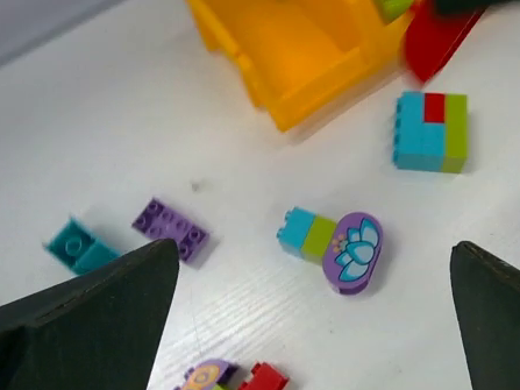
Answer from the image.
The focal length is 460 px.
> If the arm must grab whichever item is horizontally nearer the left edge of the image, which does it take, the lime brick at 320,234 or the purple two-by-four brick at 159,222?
The purple two-by-four brick
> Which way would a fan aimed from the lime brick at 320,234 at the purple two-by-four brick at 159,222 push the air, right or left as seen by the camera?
Left
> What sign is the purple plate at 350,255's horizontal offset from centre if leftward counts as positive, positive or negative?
Negative
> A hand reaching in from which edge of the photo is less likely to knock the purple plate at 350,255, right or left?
Left
